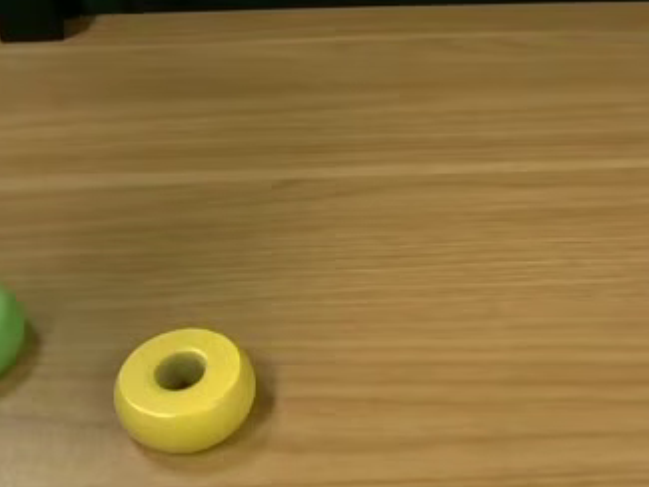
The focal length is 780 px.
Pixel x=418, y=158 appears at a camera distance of 16.6 inches.
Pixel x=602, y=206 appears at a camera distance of 14.8 inches.
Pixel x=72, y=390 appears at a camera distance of 11.9 inches.
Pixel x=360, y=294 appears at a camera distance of 13.2 inches.
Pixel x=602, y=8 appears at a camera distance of 22.6 inches.
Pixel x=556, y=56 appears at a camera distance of 20.2 inches.
